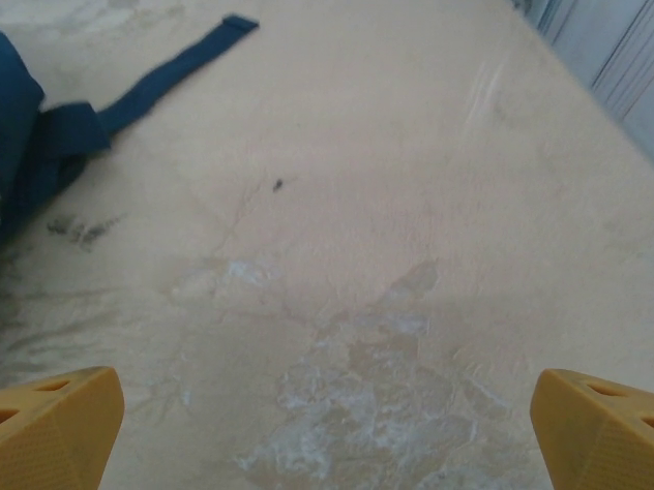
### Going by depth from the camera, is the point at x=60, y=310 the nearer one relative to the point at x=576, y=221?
yes

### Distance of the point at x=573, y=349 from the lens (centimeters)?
17.0 centimeters

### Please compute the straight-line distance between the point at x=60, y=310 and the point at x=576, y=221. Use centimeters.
24.9 centimeters

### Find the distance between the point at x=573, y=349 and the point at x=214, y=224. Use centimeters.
16.9 centimeters

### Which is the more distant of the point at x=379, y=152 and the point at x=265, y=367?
the point at x=379, y=152

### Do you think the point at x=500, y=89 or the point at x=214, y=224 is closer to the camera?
the point at x=214, y=224

